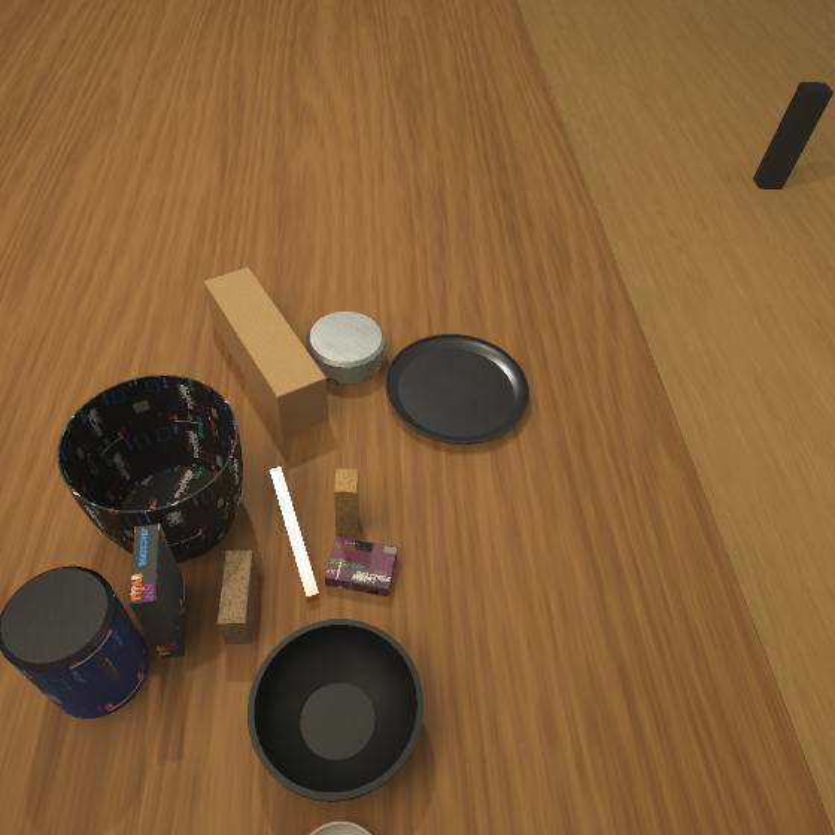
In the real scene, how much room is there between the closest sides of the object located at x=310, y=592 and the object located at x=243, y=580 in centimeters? 3.4
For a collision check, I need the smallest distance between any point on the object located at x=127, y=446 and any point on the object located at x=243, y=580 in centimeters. 2.1
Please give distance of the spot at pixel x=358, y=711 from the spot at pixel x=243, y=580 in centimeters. 13.6
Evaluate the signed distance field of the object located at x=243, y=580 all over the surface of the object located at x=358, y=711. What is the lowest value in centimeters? 3.2
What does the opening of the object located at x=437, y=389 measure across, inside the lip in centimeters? 15.1
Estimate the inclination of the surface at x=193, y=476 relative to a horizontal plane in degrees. 0
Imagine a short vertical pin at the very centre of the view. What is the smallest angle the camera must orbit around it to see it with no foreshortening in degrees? 51
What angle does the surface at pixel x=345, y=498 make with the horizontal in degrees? 88
